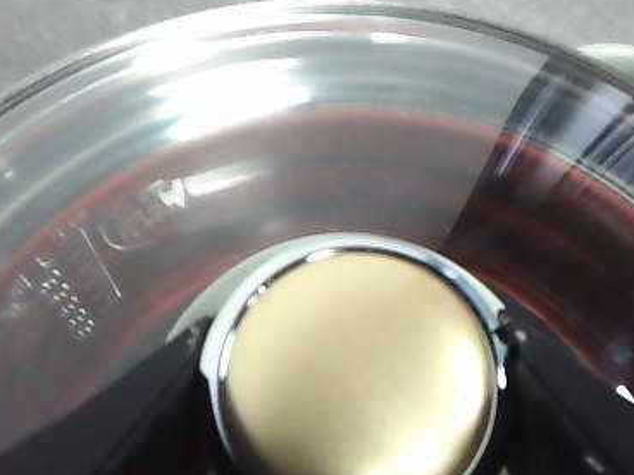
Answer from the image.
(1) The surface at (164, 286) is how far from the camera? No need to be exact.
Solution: 21 centimetres
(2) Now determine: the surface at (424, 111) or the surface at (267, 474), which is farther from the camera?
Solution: The surface at (424, 111)
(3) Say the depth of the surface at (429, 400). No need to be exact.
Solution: 11 centimetres
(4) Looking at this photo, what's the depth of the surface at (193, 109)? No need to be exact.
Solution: 20 centimetres
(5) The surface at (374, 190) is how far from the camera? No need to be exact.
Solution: 21 centimetres
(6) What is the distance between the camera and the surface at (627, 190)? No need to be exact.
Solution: 19 centimetres
